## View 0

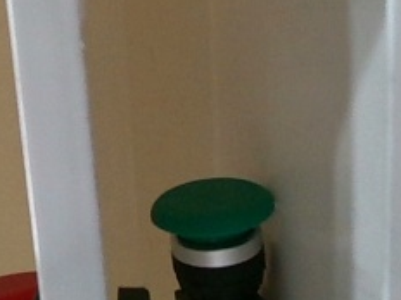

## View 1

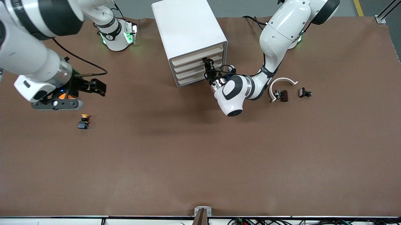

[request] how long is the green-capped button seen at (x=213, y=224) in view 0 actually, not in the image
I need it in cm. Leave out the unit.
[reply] 3.7
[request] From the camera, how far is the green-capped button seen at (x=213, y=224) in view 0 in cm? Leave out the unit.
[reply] 20.2
